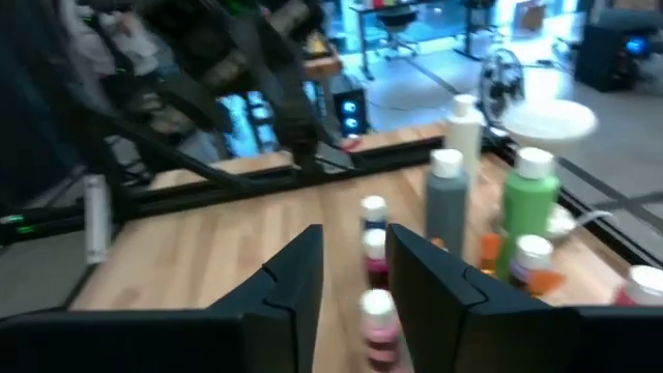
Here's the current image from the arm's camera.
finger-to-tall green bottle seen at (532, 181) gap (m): 0.30
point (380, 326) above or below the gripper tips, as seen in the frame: below
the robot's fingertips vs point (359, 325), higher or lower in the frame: higher
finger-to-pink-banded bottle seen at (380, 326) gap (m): 0.21
